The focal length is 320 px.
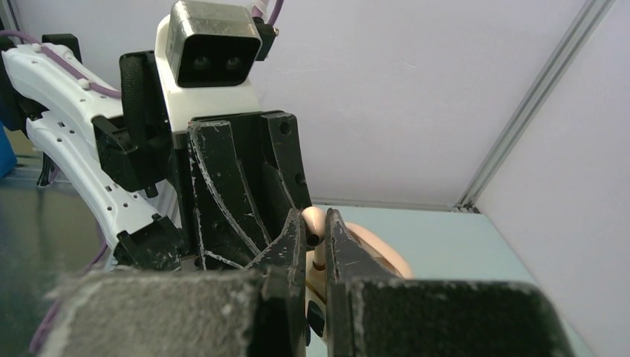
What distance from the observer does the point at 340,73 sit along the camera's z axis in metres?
0.652

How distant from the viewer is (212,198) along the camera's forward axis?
18.2 cm

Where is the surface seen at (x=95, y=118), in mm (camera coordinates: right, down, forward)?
(-211, -57, 301)

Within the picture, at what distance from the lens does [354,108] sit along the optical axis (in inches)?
27.85

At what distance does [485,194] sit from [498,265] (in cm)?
23.4

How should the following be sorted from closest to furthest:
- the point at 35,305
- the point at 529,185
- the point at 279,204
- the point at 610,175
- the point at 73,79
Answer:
the point at 279,204 → the point at 73,79 → the point at 35,305 → the point at 610,175 → the point at 529,185

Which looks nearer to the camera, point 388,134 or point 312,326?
point 312,326

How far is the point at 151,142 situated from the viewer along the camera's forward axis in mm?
255

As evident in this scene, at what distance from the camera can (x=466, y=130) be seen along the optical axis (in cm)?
79.5

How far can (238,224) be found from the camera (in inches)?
6.49

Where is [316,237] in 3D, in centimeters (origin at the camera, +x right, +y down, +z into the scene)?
(0.0, 2.5, 13.5)

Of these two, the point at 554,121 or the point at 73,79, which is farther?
the point at 554,121

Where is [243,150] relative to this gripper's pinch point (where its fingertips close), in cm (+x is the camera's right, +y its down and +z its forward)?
(-4.4, -3.5, 4.4)

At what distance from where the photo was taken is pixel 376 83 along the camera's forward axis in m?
0.679

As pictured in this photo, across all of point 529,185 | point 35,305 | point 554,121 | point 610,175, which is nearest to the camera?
point 35,305

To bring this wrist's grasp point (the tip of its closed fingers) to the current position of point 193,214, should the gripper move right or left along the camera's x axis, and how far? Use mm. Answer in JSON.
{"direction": "left", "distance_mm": 74}

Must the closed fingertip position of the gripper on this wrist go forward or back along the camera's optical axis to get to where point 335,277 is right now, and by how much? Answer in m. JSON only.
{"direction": "back", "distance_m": 0.072}

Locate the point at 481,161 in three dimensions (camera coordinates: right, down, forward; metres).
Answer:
(0.447, -0.049, 0.868)

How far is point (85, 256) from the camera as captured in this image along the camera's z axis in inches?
20.69

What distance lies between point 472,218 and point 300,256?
87.2 cm

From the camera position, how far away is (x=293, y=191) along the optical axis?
0.621 feet

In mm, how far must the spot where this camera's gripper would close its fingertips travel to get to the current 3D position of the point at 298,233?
38

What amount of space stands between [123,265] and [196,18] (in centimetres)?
36.0

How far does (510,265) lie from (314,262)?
77.1 cm

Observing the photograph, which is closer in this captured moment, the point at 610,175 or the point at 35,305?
the point at 35,305

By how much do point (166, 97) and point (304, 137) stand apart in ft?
1.836

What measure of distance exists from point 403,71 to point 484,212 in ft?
1.589
